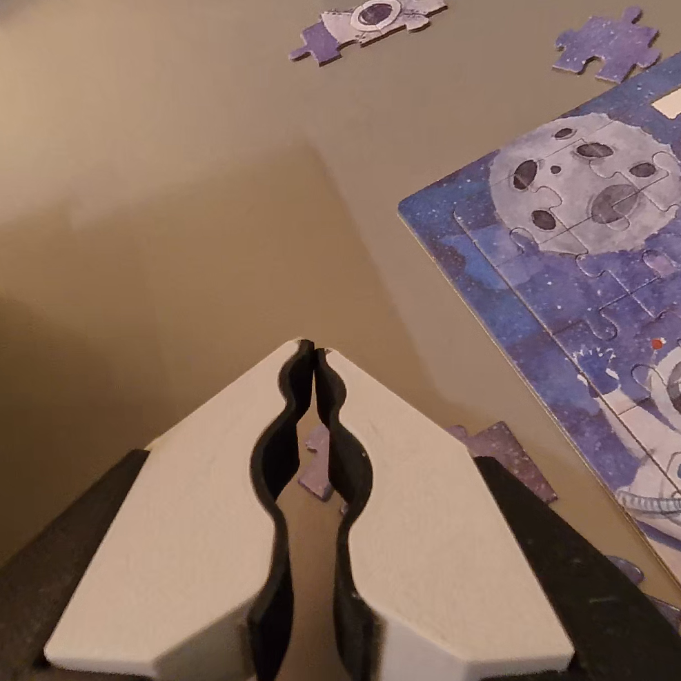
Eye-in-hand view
Q: camera to point <525, 280> distance pls
A: The depth is 189 mm.
Q: the depth at point <112, 110>?
A: Maybe 284 mm.
Q: What is the direct line distance between point <254, 114> and point <525, 280>?
A: Around 146 mm, point to point.
Q: What's the range from the camera to point <664, 167>?
A: The camera is 202 mm from point <664, 167>.
